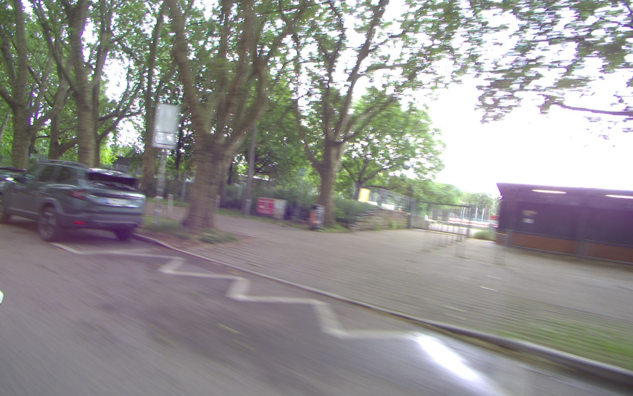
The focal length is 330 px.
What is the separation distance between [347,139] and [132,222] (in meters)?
10.3

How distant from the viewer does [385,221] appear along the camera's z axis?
20.6 metres

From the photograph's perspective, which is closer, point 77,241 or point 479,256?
point 77,241

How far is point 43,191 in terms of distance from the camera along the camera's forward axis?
24.4ft

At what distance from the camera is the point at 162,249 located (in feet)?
25.6

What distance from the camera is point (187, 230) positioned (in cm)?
929

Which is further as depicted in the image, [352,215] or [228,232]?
[352,215]

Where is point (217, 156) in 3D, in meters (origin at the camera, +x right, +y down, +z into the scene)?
(-2.87, -1.16, 9.73)

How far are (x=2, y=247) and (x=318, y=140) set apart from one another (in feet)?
70.0

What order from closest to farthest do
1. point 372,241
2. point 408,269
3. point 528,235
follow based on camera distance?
1. point 408,269
2. point 372,241
3. point 528,235

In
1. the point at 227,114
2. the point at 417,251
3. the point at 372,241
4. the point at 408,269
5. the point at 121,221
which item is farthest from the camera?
the point at 372,241

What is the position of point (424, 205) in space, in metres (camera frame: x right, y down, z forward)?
(8.44, 0.56, 25.95)

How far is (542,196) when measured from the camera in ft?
55.9

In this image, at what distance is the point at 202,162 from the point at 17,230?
14.9 ft

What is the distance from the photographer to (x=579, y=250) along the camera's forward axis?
16.0 m

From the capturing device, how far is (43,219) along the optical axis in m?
7.16

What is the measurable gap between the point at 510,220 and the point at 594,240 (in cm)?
380

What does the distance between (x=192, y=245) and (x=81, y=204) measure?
8.60 feet

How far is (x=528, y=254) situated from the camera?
49.1ft

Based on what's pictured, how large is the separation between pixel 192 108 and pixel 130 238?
11.9 feet

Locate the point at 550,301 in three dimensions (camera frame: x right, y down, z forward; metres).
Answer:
(4.67, 1.99, 6.61)

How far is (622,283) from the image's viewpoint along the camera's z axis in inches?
388

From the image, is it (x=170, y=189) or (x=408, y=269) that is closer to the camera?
(x=408, y=269)
